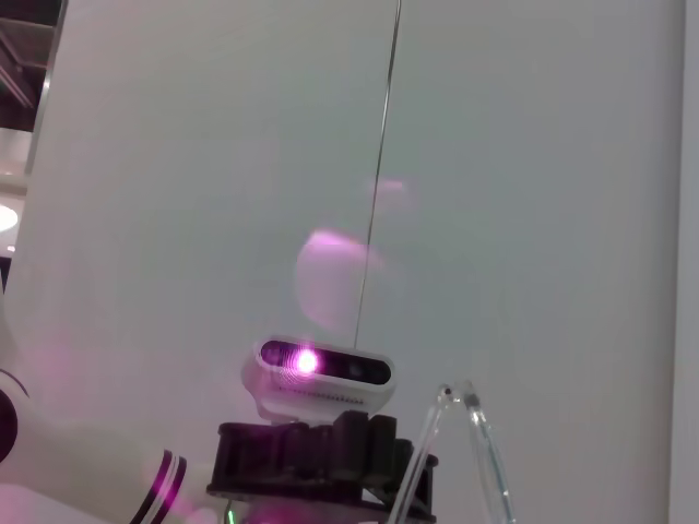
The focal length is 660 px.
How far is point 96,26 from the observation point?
2.601 feet

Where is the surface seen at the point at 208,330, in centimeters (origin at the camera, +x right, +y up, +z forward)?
(-17.2, -7.7, 76.6)

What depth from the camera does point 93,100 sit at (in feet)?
2.571

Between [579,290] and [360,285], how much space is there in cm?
27.7

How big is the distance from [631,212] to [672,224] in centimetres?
5.6

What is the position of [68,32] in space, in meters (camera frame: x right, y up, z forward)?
(-0.341, 0.273, 0.788)

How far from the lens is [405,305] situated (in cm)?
79.9

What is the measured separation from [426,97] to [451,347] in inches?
12.49

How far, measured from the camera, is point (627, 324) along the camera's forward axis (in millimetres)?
834

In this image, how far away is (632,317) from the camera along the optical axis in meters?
0.837

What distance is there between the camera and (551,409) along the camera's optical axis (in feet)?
2.626

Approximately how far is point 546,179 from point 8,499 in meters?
0.733

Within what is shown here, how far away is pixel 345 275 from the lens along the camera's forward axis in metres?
0.796

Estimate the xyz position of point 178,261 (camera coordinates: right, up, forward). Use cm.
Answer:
(-20.8, 0.3, 77.3)

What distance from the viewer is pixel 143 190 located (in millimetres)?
780

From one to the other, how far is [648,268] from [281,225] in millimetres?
469

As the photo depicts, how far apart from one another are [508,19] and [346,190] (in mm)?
315

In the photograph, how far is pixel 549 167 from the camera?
85.5 centimetres
